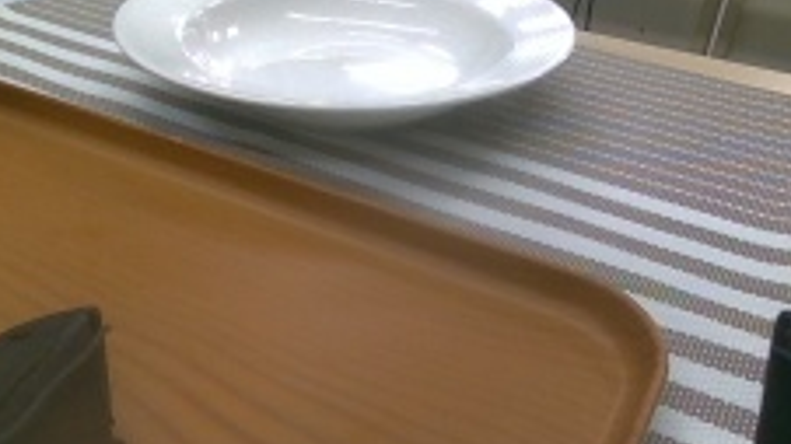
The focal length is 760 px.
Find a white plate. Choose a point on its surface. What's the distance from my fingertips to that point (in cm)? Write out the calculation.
Where the fingertips would meet: at (422, 337), depth: about 11.2 cm
White plate: at (330, 40), depth: about 39.8 cm
Ahead = object depth - fingertip depth = 39.8 - 11.2 = 28.6 cm
Right of the fingertips: about -2.6 cm
Down from the fingertips: about -13.9 cm
Straight-line distance = sqrt(ahead^2 + right^2 + down^2) = sqrt(28.6^2 + (-2.6)^2 + (-13.9)^2) = 31.9 cm
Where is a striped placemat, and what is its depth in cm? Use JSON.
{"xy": [645, 169], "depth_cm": 31.3}
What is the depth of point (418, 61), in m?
0.38
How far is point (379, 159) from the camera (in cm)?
31.2
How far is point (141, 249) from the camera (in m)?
0.25
